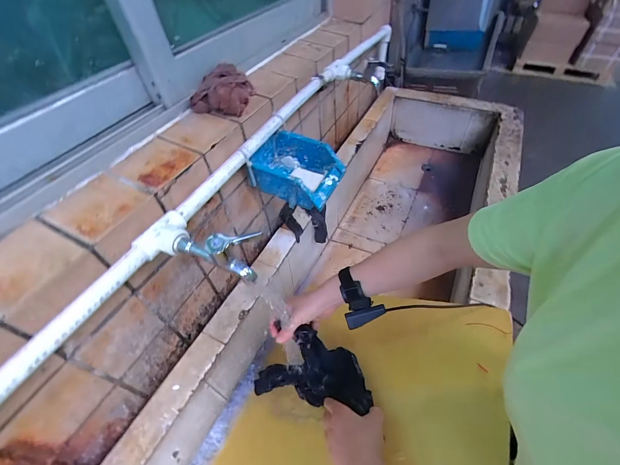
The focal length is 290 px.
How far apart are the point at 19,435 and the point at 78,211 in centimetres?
27.3

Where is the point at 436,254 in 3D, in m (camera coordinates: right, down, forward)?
(0.178, 0.030, 0.409)

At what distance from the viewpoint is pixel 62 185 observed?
0.409m

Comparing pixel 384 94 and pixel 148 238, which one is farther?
pixel 384 94

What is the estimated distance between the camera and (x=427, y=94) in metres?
1.151

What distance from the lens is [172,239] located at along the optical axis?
405 mm

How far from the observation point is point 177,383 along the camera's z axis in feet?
1.637

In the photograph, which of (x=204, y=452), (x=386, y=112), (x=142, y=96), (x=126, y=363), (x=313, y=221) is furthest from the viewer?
(x=386, y=112)

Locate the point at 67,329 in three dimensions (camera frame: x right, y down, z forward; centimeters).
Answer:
(-27.3, 10.9, 33.0)

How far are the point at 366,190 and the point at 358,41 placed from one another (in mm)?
475

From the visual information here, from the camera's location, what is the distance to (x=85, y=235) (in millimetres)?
367

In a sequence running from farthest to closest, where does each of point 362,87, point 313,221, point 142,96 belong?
point 362,87
point 313,221
point 142,96

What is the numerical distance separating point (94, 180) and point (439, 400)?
630mm

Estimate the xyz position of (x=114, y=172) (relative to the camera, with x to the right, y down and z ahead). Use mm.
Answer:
(-294, -90, 439)

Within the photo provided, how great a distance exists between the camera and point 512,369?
252mm

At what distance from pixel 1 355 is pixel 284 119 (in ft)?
1.794

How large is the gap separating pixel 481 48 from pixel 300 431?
1601 millimetres

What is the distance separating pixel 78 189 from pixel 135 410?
0.374m

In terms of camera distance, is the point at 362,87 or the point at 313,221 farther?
the point at 362,87

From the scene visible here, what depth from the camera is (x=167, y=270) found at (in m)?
0.470

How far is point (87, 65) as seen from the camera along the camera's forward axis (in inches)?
17.01

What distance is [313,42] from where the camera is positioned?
795mm
